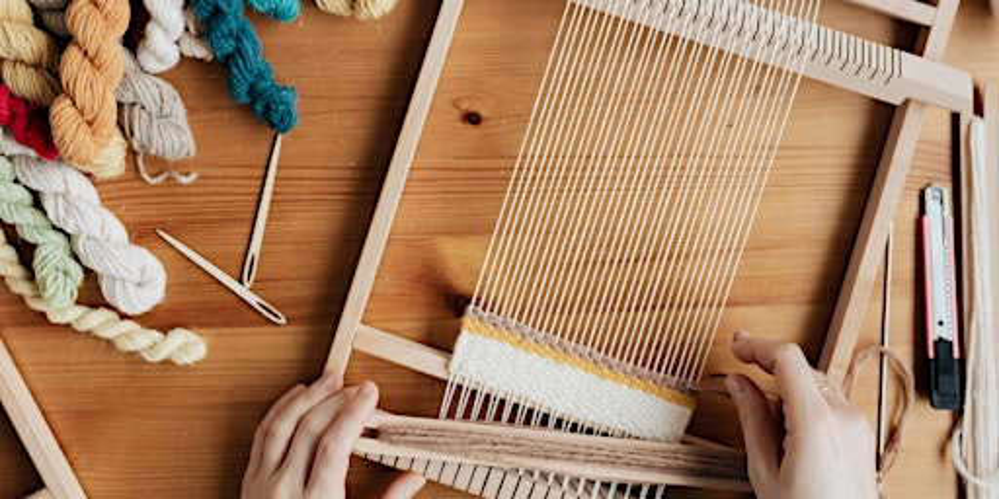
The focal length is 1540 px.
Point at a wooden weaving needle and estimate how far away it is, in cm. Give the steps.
Pixel: (260, 217)
Edge pixels: (246, 287), (278, 133)
Size in pixels = √((278 - 246)² + (287 - 133)²) = 157 px
Actual size ≈ 9.3 cm
Distance from the camera = focal length · actual size / size in pixels = 1540 · 9.3 / 157 = 91.2 cm
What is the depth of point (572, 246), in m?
0.91
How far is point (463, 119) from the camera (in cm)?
91.3
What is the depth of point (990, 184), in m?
0.94
